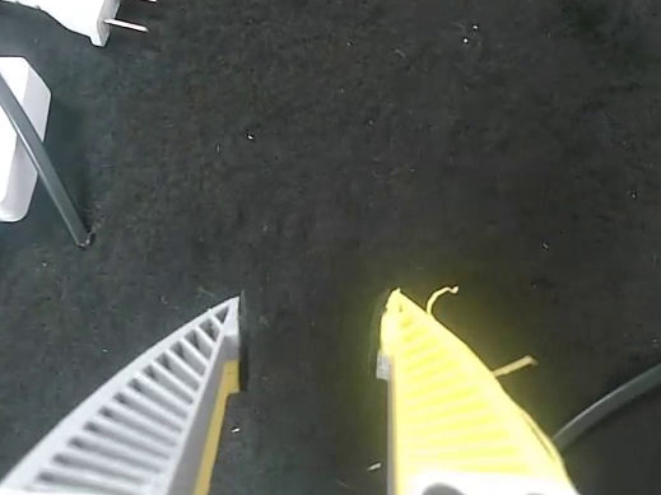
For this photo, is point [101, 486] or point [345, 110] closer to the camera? Point [101, 486]
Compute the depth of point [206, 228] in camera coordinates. ~17.9 cm
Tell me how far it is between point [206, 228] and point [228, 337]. ~7.0 cm
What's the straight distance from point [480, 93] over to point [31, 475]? ~17.5 cm
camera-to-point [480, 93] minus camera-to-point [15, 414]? ~4.1 cm
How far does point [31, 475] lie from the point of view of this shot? ~7.7 cm
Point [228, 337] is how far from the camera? ~11.6 cm
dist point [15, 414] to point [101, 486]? ~10.2 cm
